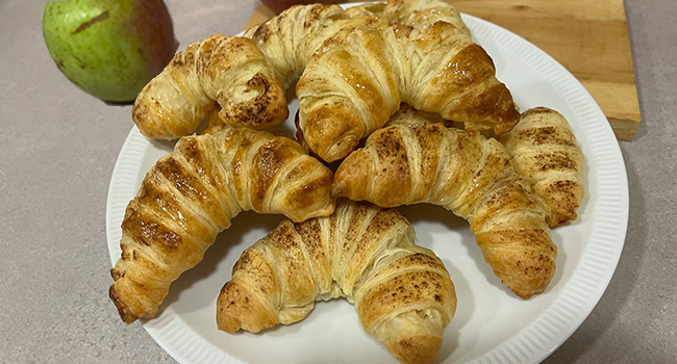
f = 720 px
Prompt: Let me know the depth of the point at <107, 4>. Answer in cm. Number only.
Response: 44.2

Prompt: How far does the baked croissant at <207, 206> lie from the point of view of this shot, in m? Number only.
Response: 0.360

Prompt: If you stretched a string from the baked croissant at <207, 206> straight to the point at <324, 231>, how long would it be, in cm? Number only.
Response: 6.0

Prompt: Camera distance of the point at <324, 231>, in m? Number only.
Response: 0.365

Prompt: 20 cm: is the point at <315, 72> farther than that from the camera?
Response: yes

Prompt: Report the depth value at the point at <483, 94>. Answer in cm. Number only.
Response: 36.6

